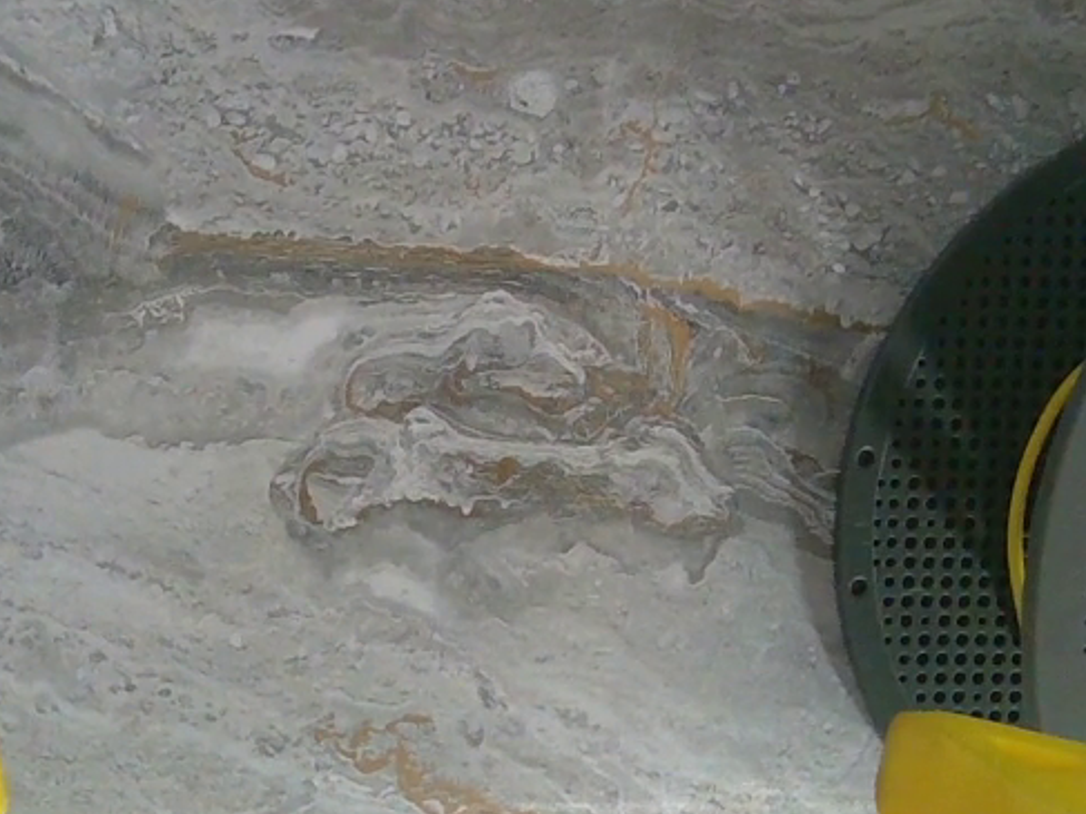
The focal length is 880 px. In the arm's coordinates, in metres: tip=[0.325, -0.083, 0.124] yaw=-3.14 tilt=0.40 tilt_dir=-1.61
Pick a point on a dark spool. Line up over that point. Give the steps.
Dark spool: at (968, 460)
Spot straight below the gripper: (426, 569)
Error right in the picture ≈ 0.124 m
Error up in the picture ≈ 0.026 m
Picture right, in the arm's axes = (cos(yaw), sin(yaw)) = (cos(-3.14), sin(-3.14)) = (-1.000, -0.002)
Picture up, in the arm's axes = (-sin(yaw), cos(yaw)) = (0.002, -1.000)
Move = error right · picture right + error up · picture up = 0.124 · (-1.000, -0.002) + 0.026 · (0.002, -1.000) = (-0.124, -0.026) m
Target = tip + move = (0.325, -0.083) + (-0.124, -0.026) = (0.201, -0.109) m
Length of the move = √((-0.124)² + (-0.026)²) = 0.127 m
Lined up already (within 0.02 m)? 0.127 ≥ 0.02, so no
